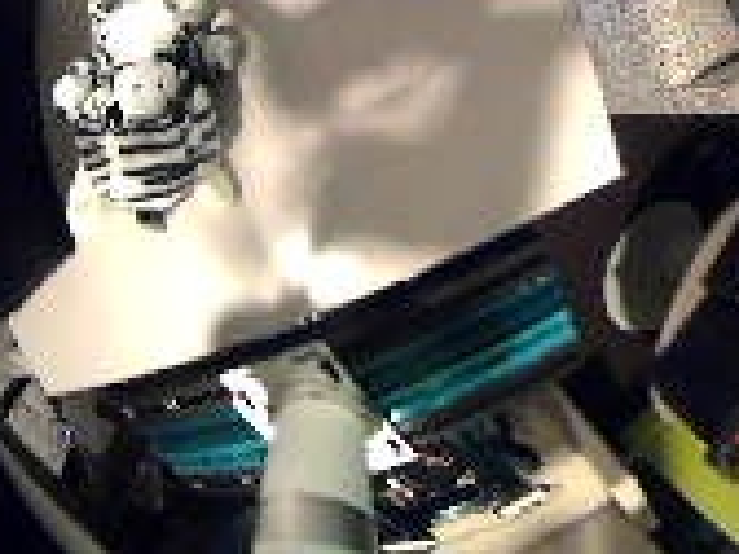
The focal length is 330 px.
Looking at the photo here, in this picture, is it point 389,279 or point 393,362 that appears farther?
point 393,362

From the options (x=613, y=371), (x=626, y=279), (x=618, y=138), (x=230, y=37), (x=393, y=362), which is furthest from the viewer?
(x=613, y=371)

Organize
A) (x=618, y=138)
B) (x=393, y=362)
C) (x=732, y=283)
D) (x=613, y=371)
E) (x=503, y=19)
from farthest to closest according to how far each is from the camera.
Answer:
(x=613, y=371) → (x=618, y=138) → (x=732, y=283) → (x=393, y=362) → (x=503, y=19)

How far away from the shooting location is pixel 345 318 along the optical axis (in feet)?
1.122

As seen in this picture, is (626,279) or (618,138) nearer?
(618,138)

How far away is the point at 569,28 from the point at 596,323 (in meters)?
1.349

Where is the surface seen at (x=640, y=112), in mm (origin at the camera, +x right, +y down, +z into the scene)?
(700, -413, 589)

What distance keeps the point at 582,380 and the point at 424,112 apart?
5.067 feet

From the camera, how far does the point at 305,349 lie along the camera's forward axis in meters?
0.339

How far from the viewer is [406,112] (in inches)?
8.57

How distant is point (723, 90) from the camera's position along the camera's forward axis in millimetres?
301

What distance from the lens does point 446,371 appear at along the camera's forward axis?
0.360 m

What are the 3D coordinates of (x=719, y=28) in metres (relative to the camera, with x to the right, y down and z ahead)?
(0.814, -0.571, 0.317)

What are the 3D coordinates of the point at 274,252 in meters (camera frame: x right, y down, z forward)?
(-0.072, -0.015, 0.266)

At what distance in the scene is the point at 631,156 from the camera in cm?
89.6

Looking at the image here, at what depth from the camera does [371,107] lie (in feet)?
0.717

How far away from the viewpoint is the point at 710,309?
22.41 inches

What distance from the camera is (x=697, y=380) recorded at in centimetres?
53.4

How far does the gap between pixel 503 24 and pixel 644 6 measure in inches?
24.29

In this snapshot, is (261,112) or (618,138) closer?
(261,112)

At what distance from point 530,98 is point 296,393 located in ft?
1.143

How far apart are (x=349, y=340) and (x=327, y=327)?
2.4 centimetres

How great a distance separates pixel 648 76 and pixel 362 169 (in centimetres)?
78.8
